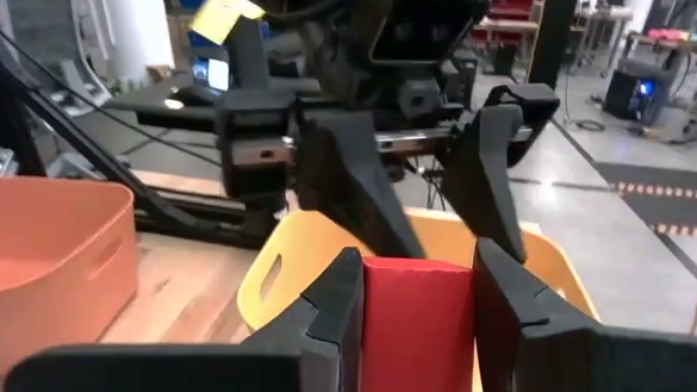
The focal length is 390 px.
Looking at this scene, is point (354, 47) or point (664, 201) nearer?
point (354, 47)

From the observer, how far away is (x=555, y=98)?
211 mm

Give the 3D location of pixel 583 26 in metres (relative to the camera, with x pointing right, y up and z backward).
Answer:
(3.183, 2.295, -5.123)

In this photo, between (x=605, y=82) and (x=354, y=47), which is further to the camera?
(x=605, y=82)

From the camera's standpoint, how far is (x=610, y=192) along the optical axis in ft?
8.798

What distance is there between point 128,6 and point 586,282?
4.368 meters

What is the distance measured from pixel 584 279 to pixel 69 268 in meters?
2.071

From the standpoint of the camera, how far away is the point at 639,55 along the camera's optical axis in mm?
4475

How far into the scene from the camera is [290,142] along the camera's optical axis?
0.182 m

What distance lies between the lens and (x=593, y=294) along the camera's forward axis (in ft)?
5.678

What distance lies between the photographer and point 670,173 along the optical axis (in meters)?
3.012

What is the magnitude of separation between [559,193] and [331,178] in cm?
287.5

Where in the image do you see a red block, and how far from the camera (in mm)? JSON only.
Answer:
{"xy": [414, 327], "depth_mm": 92}

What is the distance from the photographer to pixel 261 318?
0.301 metres

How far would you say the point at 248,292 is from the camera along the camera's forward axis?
305mm

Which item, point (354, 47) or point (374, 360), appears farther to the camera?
point (354, 47)

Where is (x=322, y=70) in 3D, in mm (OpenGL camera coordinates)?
(-15, 71, -220)

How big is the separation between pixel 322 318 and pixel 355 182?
10.0cm
